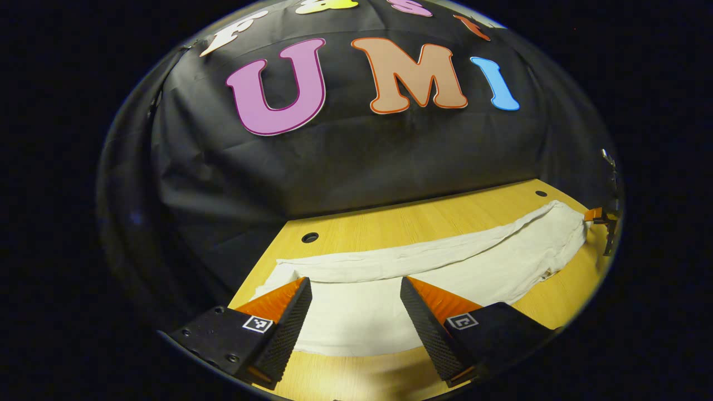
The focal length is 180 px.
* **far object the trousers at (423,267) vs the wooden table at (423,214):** The wooden table
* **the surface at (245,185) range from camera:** 0.498 metres
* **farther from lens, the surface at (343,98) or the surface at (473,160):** The surface at (473,160)
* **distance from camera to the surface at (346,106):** 0.397 metres
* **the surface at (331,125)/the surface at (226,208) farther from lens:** The surface at (226,208)
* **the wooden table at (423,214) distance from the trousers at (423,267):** 0.232 metres
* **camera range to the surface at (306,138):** 0.437 metres
